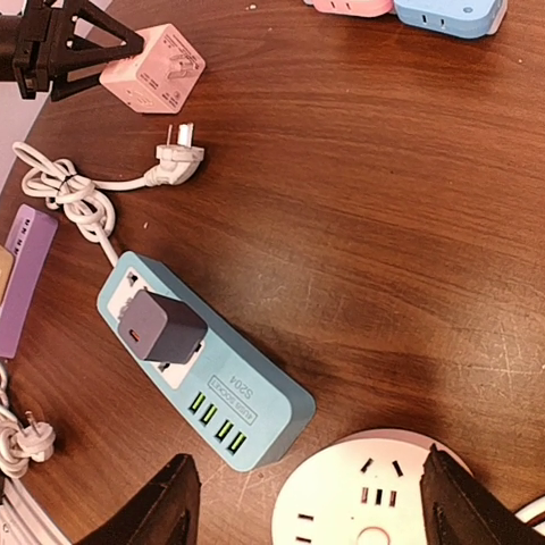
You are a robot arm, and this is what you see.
If the arm must approach the dark grey-blue plug at (160, 328) from the side without crossing over the teal power strip at (244, 405) in the image, should it come from the right or left?
a: right
b: left
Answer: b
If something is placed just right of the teal power strip at (244, 405) in the picture, is it on the side of the teal power strip at (244, 405) that faces the white adapter at (355, 493)?
a: no
b: yes
Answer: b
Reading the objects left to right like words in a sentence, does the white adapter at (355, 493) come after or before the dark grey-blue plug at (160, 328)?
a: after
b: before
Answer: a
Rejecting the object shown lower in the frame, which of the dark grey-blue plug at (160, 328) or the white adapter at (355, 493) would be chosen?
a: the white adapter
b: the dark grey-blue plug
Answer: b
